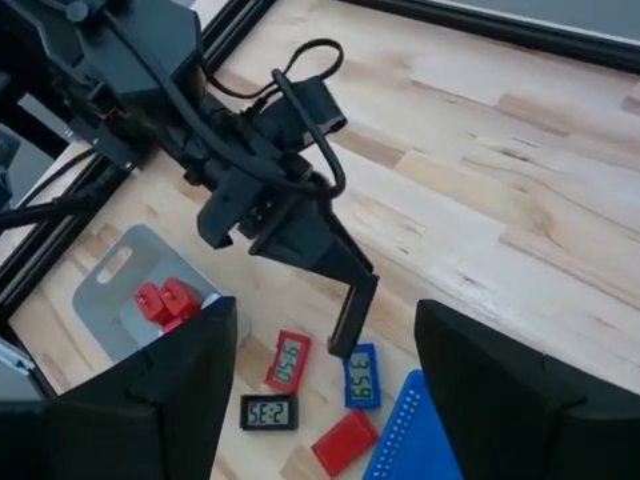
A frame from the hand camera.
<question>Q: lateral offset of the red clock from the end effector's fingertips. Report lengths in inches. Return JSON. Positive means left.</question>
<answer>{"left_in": 0.5}</answer>
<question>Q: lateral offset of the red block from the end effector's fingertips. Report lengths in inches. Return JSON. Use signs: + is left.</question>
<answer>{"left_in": -1.7}</answer>
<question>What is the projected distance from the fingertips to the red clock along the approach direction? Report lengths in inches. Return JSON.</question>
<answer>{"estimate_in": 12.2}</answer>
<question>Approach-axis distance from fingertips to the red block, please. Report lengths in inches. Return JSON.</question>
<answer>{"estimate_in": 9.2}</answer>
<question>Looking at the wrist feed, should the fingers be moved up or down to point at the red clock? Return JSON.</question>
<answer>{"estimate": "down"}</answer>
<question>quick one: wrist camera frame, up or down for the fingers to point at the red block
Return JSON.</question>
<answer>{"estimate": "down"}</answer>
